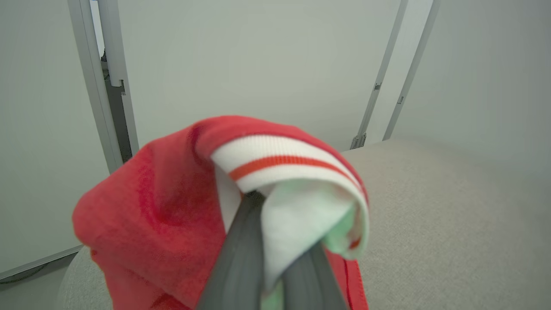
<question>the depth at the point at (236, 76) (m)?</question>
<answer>0.593 m</answer>
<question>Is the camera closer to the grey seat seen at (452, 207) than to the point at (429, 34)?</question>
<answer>Yes</answer>
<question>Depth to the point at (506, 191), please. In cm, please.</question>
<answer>49.5 cm</answer>
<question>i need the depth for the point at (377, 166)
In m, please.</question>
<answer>0.513 m</answer>
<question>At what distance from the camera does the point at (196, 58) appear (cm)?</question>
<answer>51.2 cm</answer>
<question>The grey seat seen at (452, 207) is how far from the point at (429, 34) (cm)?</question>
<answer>78.9 cm</answer>
